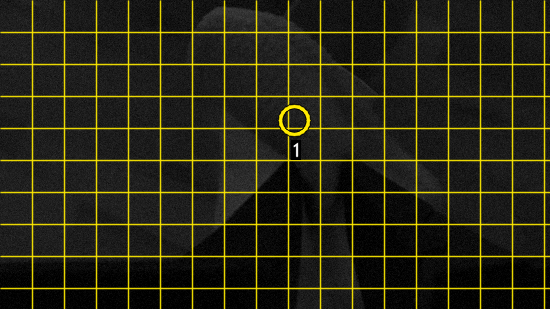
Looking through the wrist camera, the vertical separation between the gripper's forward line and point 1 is nineteen millimetres up.
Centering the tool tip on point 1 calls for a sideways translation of nine millimetres to the left.
